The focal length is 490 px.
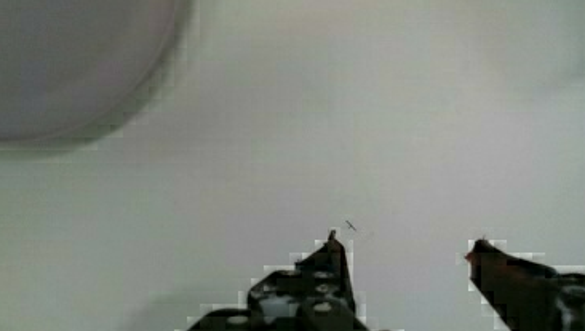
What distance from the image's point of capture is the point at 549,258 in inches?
10.75

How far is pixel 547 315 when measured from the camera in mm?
124

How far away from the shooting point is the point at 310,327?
0.101m

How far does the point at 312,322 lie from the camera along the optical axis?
0.103 m

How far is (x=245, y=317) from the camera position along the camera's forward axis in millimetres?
104

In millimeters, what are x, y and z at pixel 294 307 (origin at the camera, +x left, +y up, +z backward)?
(-1, -32, -112)

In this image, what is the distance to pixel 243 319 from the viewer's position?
0.103 metres

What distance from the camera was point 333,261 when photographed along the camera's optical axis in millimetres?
140

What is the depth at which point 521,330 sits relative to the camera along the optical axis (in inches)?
5.53
